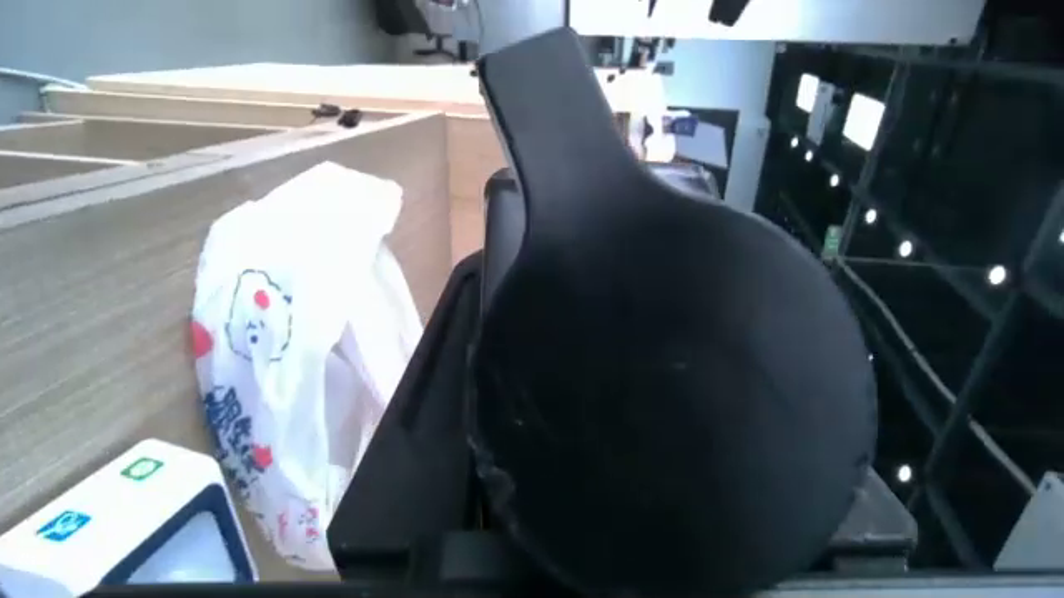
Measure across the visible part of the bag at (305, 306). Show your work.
True size ≈ 27.0 cm
Opposite edges: (242, 499), (351, 171)
Apparent size = √((351 - 242)² + (499 - 171)²) = 346 px
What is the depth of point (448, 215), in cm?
82.8
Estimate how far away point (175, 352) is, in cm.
35.7
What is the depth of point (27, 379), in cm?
27.1
